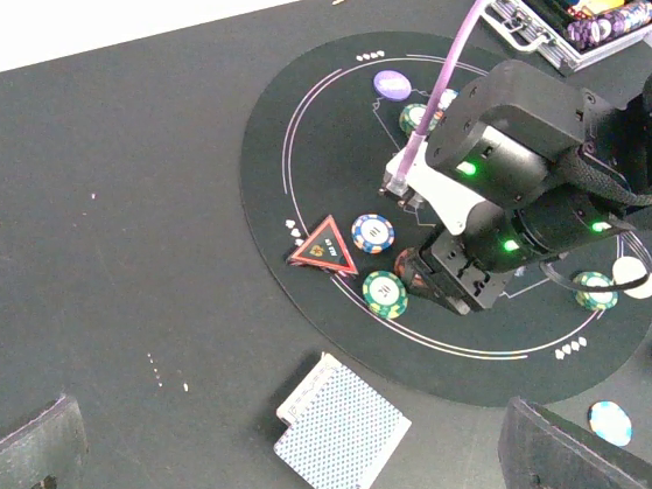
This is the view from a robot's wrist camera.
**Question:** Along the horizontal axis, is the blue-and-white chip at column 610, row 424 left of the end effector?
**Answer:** no

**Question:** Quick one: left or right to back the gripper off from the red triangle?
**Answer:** left

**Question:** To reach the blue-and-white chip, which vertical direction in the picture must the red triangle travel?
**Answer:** down

